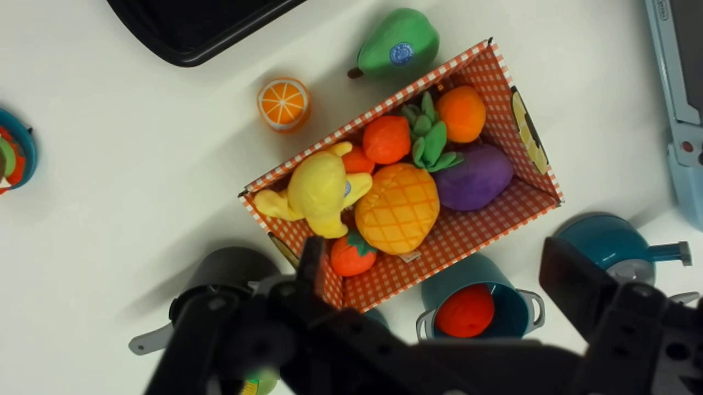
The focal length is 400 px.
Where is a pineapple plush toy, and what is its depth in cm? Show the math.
Position in the image: (396, 213)
Edge pixels: (378, 249), (440, 120)
Size in the image = √((440 - 378)² + (249 - 120)²) = 143 px
Actual size ≈ 14.5 cm
Distance = focal length · actual size / size in the image = 400 · 14.5 / 143 = 40.6 cm
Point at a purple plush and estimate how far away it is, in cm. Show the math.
Position in the image: (472, 181)
Edge pixels: (441, 203), (504, 153)
Size in the image = √((504 - 441)² + (203 - 153)²) = 80 px
Actual size ≈ 8.2 cm
Distance = focal length · actual size / size in the image = 400 · 8.2 / 80 = 41.0 cm
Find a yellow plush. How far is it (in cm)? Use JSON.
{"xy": [325, 190], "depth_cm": 36.2}
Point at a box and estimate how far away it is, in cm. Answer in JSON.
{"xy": [464, 231], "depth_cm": 42.8}
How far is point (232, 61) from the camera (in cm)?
42.3
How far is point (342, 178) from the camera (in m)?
0.364
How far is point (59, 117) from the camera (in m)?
0.431
